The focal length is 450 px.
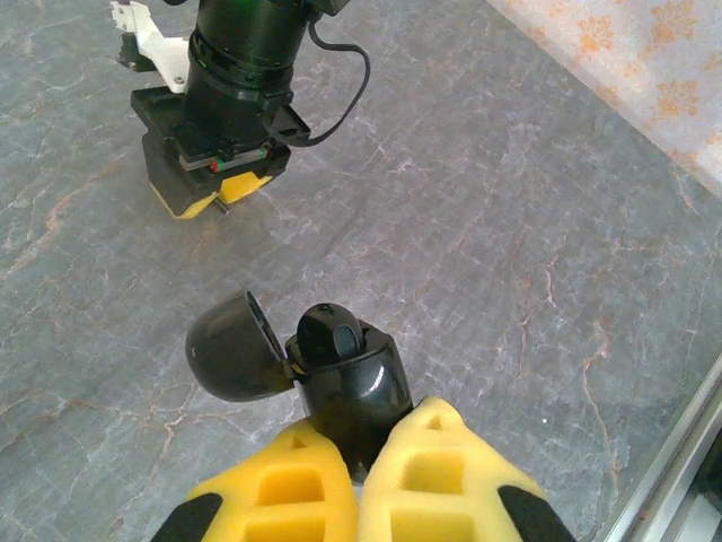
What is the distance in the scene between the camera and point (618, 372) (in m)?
0.39

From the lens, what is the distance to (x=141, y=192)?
14.27 inches

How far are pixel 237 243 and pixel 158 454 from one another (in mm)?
164

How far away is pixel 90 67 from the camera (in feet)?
1.36

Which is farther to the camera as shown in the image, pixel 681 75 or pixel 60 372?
pixel 681 75

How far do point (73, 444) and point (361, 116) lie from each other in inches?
15.02

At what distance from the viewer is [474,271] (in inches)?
16.00

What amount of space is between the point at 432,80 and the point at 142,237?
380mm

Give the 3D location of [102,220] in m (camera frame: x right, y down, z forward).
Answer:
(-0.197, -0.040, 0.342)

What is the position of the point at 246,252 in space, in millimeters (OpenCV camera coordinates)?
(-88, -16, 359)

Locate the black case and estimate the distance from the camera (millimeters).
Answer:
(360, 384), 80 millimeters

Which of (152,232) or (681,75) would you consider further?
(681,75)

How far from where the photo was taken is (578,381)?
0.38 meters

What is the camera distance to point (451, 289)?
390 mm

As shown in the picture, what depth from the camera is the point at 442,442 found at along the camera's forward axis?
0.242ft

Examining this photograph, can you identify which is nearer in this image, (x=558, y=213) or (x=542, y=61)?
(x=558, y=213)

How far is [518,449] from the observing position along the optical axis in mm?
333

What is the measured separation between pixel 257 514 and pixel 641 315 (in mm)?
472
